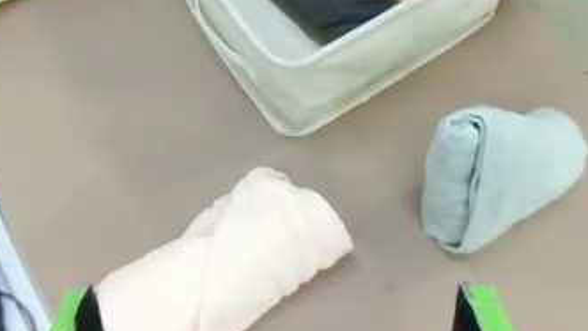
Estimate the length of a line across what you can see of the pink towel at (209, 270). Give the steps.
True span ~ 9.1 cm
Opposite edges: (184, 236), (249, 324)
Apparent span = sqrt((249 - 184)**2 + (324 - 236)**2) = 109 px
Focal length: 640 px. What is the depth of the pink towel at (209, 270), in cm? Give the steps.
Depth = focal length * true span / apparent span = 640 * 9.1 / 109 = 53.4 cm
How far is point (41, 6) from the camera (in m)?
0.709
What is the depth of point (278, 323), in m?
0.559
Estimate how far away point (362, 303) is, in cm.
56.4
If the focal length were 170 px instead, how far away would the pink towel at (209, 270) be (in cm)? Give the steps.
Depth = focal length * true span / apparent span = 170 * 9.1 / 109 = 14.2 cm
